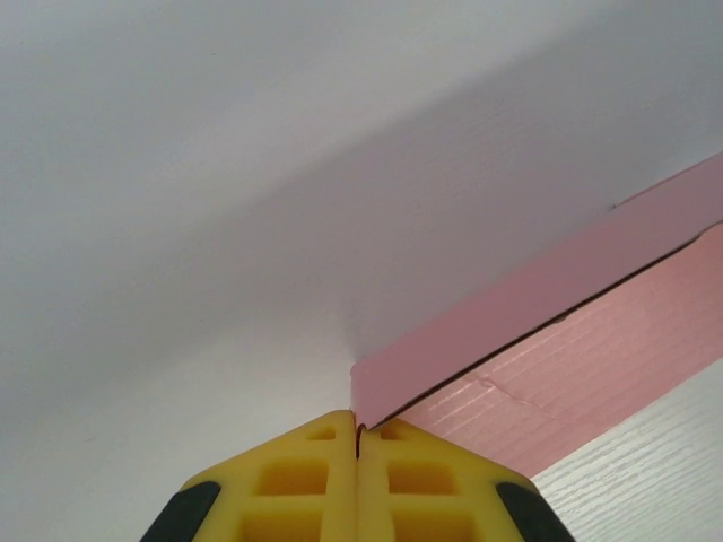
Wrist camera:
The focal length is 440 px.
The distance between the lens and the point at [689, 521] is 20.4 centimetres.
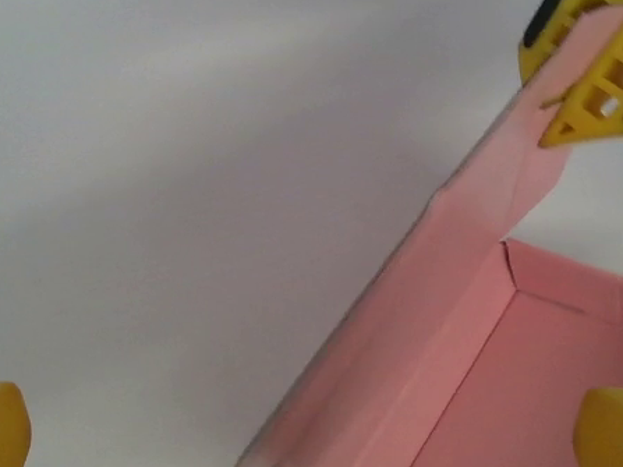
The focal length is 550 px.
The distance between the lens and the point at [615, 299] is 26.5 centimetres.
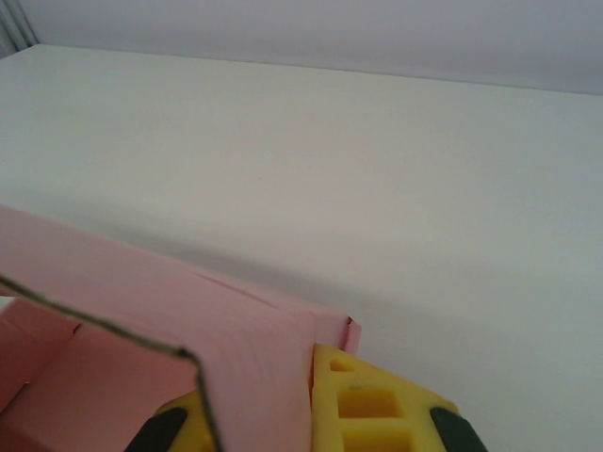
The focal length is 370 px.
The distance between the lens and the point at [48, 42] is 61.9 centimetres.
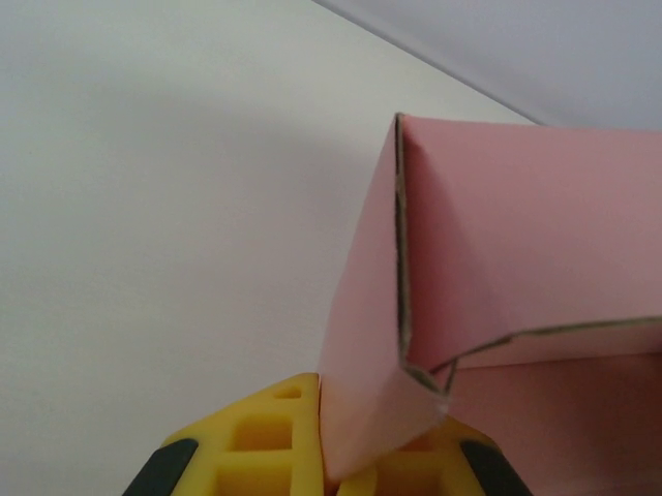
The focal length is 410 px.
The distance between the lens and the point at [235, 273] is 25.5 centimetres.
